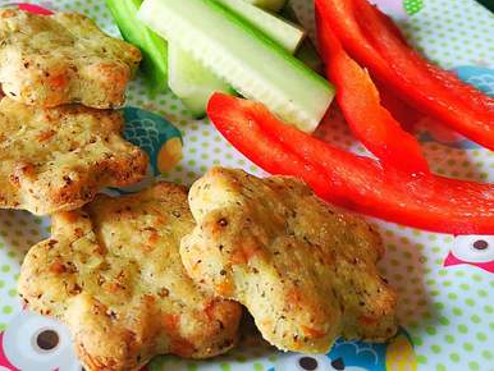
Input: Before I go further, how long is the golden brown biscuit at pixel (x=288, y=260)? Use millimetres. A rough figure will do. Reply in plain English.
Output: At full length, the golden brown biscuit at pixel (x=288, y=260) measures close to 61 mm.
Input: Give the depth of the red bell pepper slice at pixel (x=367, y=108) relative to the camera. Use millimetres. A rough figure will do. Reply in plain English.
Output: Relative to the camera, the red bell pepper slice at pixel (x=367, y=108) sits at a depth of 380 mm.
